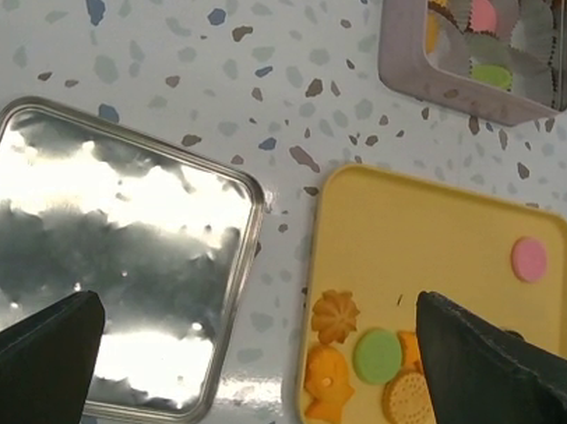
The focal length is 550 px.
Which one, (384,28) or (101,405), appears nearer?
(101,405)

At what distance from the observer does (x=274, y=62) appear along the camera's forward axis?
0.432 meters

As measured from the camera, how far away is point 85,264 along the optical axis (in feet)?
1.173

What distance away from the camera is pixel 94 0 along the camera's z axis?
373mm

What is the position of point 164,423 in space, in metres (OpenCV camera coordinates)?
(-0.081, 0.143, 0.367)

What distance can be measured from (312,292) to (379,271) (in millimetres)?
70

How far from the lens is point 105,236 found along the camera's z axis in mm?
364

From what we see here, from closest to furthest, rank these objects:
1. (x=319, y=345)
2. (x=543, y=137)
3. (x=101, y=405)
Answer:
(x=101, y=405), (x=319, y=345), (x=543, y=137)

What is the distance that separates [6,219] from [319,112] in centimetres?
24.5

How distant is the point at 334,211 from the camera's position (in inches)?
17.49

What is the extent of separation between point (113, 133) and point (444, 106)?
0.984 feet

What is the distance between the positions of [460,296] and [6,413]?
0.455 metres

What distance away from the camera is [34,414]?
107mm

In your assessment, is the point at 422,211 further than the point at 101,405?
Yes

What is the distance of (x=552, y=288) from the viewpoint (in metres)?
0.551

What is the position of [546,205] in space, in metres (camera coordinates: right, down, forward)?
(0.274, -0.007, 0.562)

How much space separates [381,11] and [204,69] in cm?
18.0

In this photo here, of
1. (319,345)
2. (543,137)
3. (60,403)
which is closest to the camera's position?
(60,403)

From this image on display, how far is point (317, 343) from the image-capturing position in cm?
42.6

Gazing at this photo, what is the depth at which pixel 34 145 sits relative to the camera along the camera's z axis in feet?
1.144

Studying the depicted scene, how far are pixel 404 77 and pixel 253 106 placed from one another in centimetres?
13.2

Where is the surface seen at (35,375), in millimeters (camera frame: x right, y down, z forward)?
(-49, 32, 107)

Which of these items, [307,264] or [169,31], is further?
[307,264]
